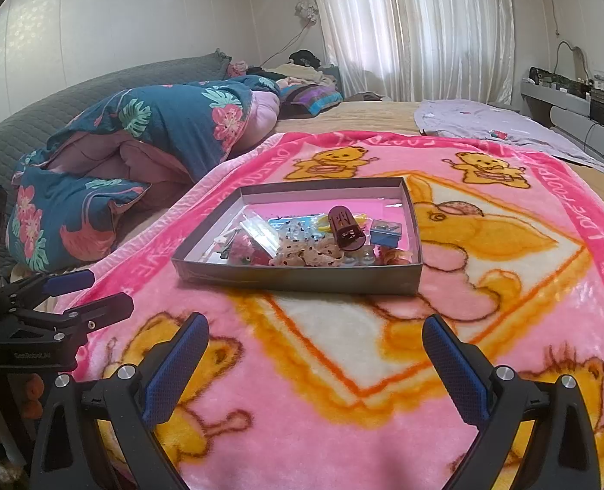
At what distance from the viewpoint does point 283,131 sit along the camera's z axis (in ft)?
3.52

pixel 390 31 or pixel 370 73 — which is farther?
pixel 370 73

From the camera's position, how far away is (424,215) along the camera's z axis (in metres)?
0.37

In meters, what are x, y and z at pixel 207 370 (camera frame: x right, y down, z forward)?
(-0.088, 0.116, 0.214)

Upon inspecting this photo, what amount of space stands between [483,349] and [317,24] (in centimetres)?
304.6

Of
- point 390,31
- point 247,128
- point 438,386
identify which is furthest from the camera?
point 390,31

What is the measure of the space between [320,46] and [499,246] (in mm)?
2862

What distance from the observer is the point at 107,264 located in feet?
1.27

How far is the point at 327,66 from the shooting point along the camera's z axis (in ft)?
7.32

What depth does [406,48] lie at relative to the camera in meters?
1.90

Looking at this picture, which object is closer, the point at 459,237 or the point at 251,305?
the point at 251,305

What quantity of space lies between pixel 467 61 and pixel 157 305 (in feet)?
9.84

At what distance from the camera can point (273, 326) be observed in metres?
0.25

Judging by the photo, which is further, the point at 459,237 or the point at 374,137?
the point at 374,137

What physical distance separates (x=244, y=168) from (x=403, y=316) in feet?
1.84

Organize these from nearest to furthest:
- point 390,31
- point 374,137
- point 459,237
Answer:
1. point 459,237
2. point 374,137
3. point 390,31

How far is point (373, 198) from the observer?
1.419 ft

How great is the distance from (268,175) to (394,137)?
387mm

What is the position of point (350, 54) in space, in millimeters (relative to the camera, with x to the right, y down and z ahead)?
(475, -1964, 2173)

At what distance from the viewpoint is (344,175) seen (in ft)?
1.73

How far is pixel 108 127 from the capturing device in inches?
18.55

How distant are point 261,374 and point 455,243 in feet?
0.92

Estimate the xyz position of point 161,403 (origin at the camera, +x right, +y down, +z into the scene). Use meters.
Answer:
(-0.046, 0.050, 0.064)
